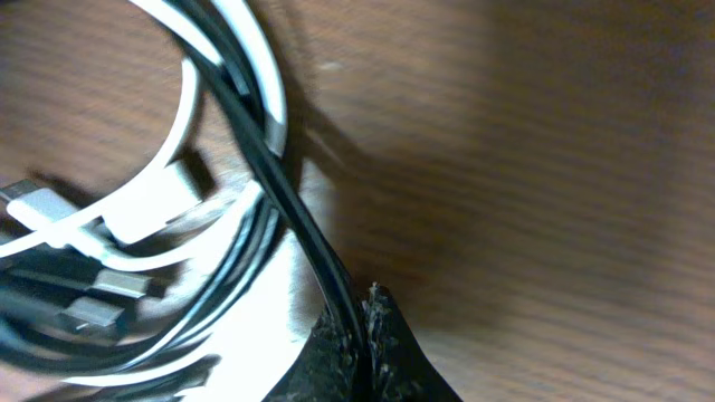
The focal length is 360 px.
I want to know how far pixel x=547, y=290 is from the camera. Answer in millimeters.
I'd estimate 94 mm.

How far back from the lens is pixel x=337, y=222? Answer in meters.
Pixel x=337, y=222 sits about 0.096 m away.

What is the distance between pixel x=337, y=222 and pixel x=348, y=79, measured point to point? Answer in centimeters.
Somewhere around 3.7 cm.

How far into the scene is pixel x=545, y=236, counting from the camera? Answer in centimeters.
About 9.2 cm from the camera.

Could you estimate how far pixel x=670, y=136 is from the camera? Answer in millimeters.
Roughly 86 mm from the viewpoint.

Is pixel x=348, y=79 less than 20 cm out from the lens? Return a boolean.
True

